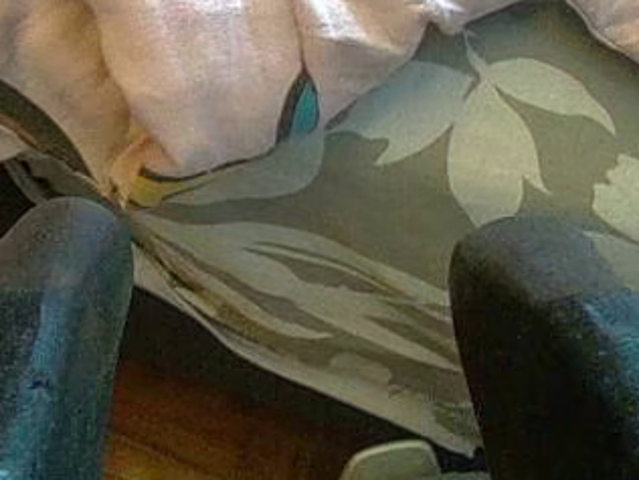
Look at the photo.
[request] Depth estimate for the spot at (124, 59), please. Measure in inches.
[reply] 8 inches
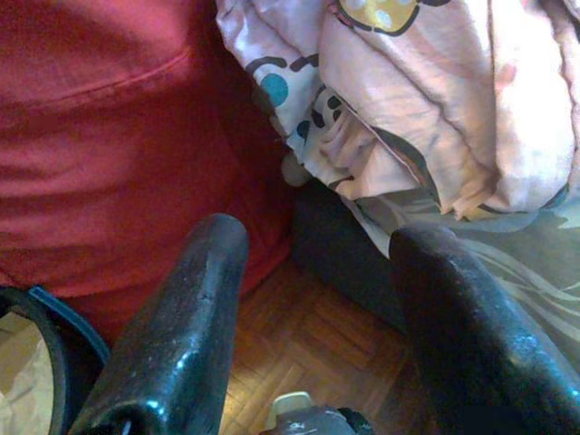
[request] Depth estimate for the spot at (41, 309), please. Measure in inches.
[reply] 13 inches
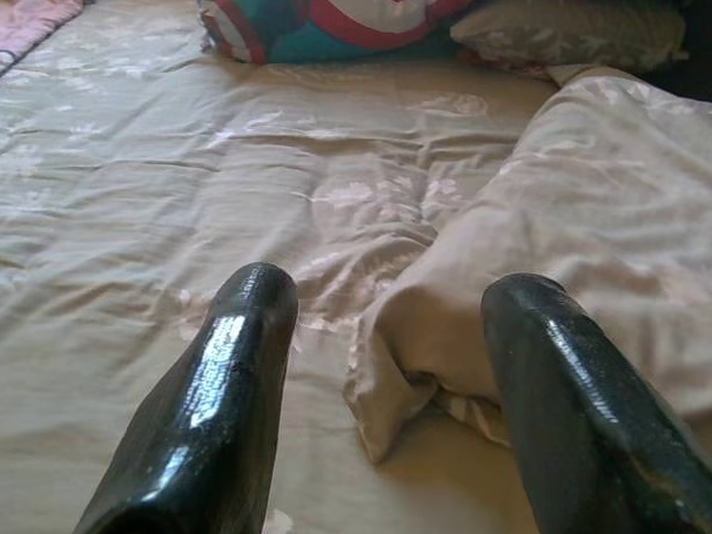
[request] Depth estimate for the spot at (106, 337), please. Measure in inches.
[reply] 15 inches
